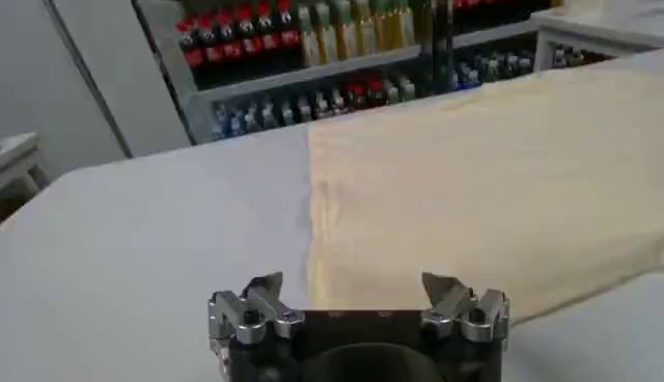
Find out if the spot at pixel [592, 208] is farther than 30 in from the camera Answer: No
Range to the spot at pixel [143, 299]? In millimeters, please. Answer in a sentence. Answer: The distance from the camera to the spot at pixel [143, 299] is 317 mm.
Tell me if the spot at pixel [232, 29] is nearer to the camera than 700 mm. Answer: No
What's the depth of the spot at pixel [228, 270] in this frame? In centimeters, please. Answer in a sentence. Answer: The spot at pixel [228, 270] has a depth from the camera of 33.1 cm.
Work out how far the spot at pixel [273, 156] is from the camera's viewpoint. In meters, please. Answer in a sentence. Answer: The spot at pixel [273, 156] has a depth from the camera of 0.529 m.
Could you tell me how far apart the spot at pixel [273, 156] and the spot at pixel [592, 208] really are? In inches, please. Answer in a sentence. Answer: The direct distance between the spot at pixel [273, 156] and the spot at pixel [592, 208] works out to 15.8 in.
